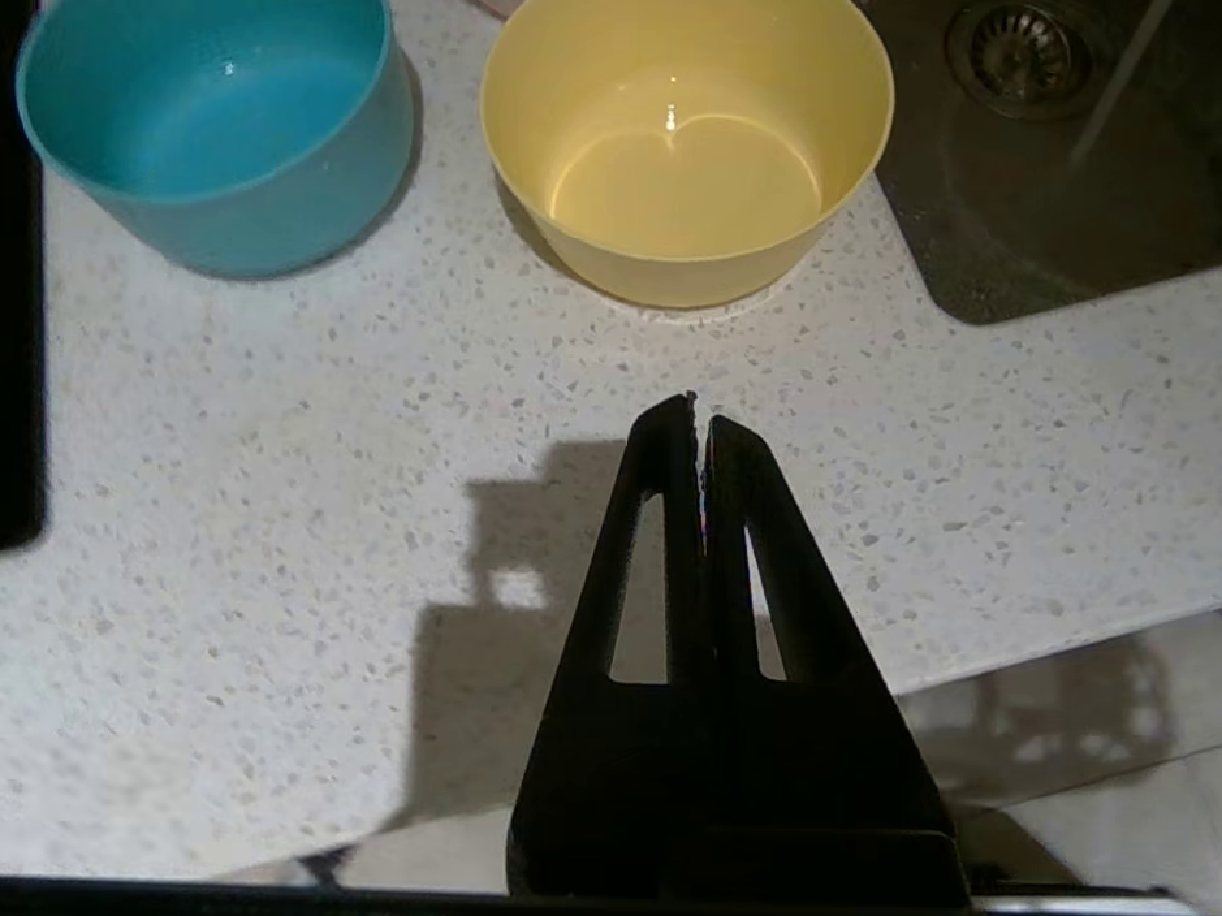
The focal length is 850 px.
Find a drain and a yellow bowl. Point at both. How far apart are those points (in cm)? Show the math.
Drain: pixel (1019, 38), depth ~ 31.5 cm
Yellow bowl: pixel (690, 103), depth ~ 31.0 cm
Difference across the image ~ 12.8 cm
Depth difference = 31.5 - 31.0 = 0.5 cm
Straight-line distance = sqrt(difference across the image**2 + depth difference**2) = sqrt(12.8**2 + 0.5**2) = 12.8 cm
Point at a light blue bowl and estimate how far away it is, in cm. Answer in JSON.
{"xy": [216, 103], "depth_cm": 31.5}
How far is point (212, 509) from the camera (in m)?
0.272
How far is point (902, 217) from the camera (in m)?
0.294
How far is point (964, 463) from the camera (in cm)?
26.3
